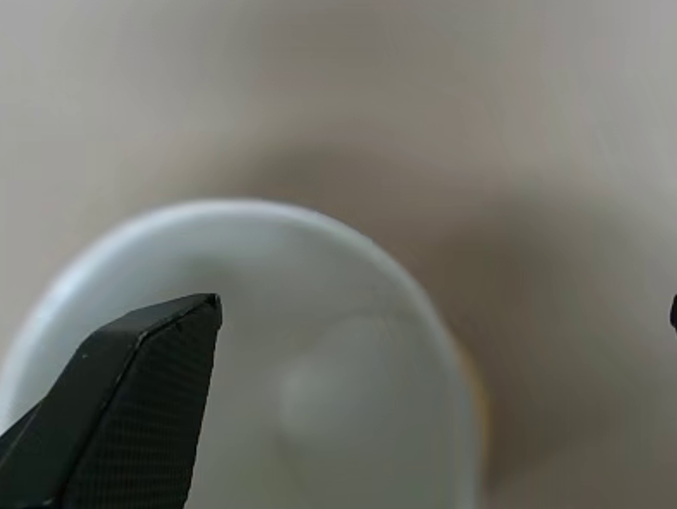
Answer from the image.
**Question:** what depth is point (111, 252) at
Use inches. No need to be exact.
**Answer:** roughly 4 in

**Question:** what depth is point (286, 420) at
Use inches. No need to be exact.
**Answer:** roughly 6 in

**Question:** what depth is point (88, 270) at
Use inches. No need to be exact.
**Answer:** roughly 4 in

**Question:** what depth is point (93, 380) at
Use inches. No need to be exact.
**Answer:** roughly 3 in

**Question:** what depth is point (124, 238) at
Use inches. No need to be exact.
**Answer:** roughly 4 in

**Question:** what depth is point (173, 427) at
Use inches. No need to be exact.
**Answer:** roughly 3 in

